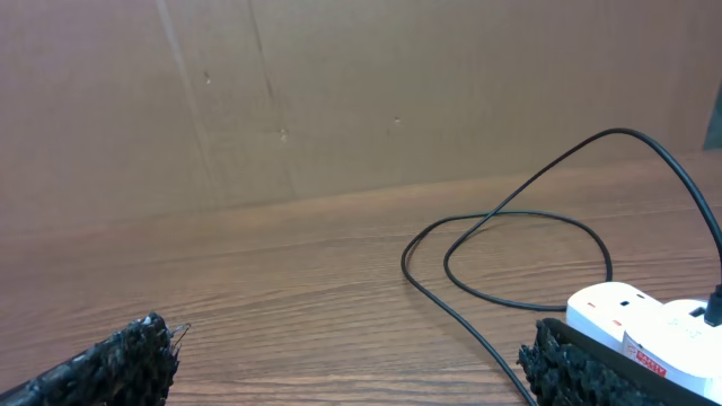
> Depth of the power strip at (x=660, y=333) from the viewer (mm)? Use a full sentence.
The image puts the power strip at (x=660, y=333) at a depth of 229 millimetres.
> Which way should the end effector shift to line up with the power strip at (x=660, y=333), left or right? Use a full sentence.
To bring the tool in line with the power strip at (x=660, y=333), nudge it right.
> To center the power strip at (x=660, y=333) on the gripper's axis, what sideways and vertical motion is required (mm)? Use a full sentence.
The in-plane displacement from the gripper axis to the power strip at (x=660, y=333) amounts to 191 millimetres to the right and 100 millimetres down.
